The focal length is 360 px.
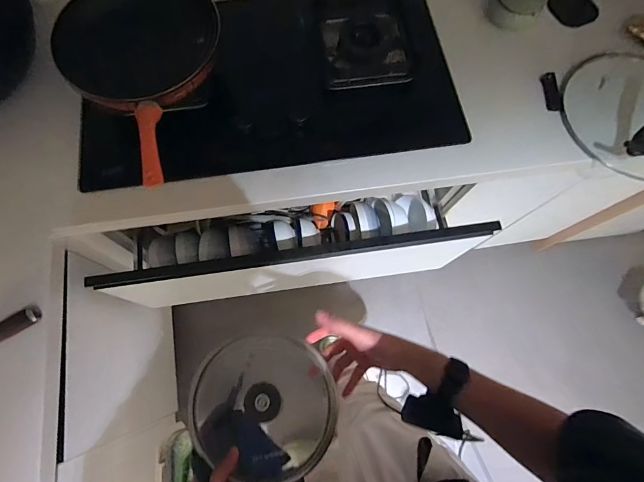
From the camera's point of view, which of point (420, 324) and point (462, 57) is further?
point (420, 324)

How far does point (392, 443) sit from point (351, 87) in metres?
0.697

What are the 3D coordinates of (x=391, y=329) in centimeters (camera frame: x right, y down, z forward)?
(30.6, 40.4, 165.7)

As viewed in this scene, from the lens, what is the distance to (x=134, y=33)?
2.342ft

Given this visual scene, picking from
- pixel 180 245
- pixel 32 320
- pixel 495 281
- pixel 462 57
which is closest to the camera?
pixel 32 320

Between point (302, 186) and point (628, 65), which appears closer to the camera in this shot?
point (302, 186)

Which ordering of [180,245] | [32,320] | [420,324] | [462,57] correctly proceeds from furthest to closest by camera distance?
1. [420,324]
2. [462,57]
3. [180,245]
4. [32,320]

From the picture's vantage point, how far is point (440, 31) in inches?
38.83

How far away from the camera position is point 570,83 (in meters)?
0.843

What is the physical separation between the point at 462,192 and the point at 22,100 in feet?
3.157

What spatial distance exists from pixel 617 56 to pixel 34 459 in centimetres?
138.8

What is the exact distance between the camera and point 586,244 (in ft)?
5.131

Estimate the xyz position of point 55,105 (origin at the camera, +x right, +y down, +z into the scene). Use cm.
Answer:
(-52.6, -26.6, 67.5)

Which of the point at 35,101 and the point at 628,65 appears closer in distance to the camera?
the point at 35,101

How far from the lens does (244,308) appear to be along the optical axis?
136.9 centimetres

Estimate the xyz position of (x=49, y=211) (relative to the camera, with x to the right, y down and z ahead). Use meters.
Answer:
(-0.508, -0.054, 0.635)

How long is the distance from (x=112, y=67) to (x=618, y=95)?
1061 mm

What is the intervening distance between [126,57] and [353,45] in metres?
0.474

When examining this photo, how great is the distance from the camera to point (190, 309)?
1327mm

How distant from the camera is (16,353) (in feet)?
1.899

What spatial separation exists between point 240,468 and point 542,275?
5.955 ft

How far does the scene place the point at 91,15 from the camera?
668 millimetres

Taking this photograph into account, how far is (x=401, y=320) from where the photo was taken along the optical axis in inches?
64.47
